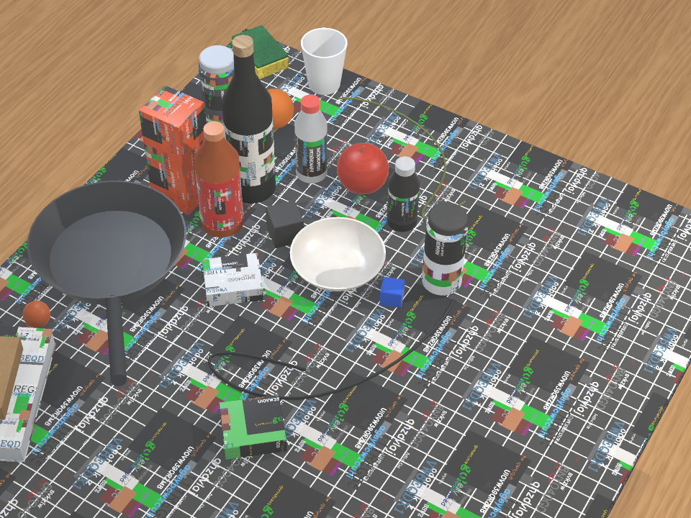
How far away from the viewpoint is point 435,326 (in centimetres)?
194.1

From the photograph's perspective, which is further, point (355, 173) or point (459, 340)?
point (355, 173)

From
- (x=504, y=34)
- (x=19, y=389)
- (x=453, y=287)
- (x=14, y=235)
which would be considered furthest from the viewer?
(x=504, y=34)

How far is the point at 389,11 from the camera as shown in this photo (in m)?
3.745

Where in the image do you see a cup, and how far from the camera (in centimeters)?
(324, 59), 220.2 centimeters

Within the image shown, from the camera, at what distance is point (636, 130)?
343.2 cm

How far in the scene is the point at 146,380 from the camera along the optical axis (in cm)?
187.9

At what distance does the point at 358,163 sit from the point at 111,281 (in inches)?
16.67

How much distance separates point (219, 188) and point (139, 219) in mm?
175

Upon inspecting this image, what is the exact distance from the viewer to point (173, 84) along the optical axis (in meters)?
3.536

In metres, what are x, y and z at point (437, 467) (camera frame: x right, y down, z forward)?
(0.125, 0.284, 1.788)

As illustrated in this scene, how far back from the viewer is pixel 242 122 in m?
1.974

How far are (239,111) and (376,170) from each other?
9.74 inches

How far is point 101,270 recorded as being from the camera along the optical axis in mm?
2008

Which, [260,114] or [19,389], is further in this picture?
[260,114]

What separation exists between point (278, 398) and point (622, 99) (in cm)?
197.5

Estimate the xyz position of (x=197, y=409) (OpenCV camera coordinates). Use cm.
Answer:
(-20.7, 21.1, 184.7)

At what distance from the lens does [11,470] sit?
70.08 inches

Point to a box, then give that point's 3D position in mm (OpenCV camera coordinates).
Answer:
[173,144], at (-258, -172, 1981)
